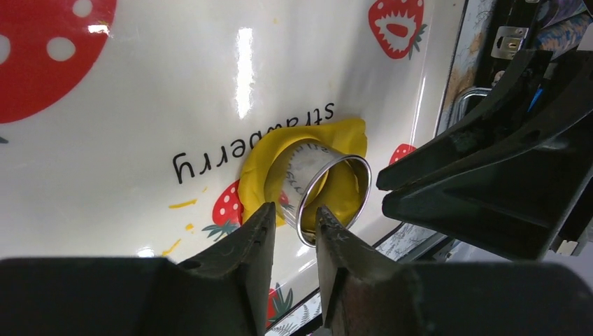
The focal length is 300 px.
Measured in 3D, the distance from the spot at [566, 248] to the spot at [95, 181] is 22.6cm.
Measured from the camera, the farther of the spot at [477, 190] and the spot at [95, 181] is the spot at [477, 190].
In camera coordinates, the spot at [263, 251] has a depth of 10.3cm.
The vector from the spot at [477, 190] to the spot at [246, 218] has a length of 13.1cm.
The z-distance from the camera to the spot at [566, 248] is 15.1cm.
